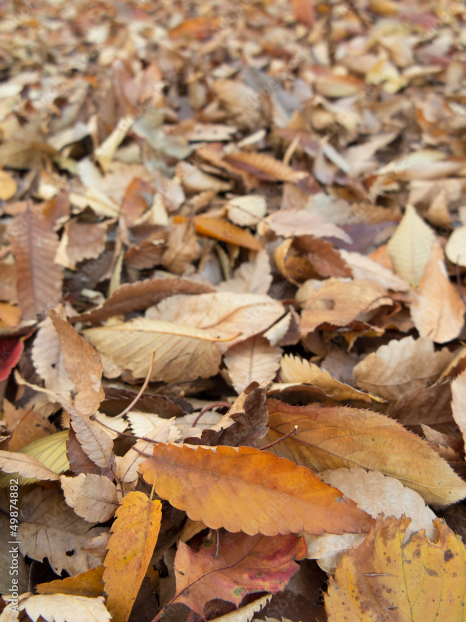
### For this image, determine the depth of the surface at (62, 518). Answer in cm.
12.9 centimetres

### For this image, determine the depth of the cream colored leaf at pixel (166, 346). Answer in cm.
15.4 centimetres

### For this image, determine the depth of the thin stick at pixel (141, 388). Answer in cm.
14.9 centimetres

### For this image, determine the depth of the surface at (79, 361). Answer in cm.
14.4 centimetres

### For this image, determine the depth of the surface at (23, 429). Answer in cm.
14.3 centimetres

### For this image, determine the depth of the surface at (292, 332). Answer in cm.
16.3 centimetres

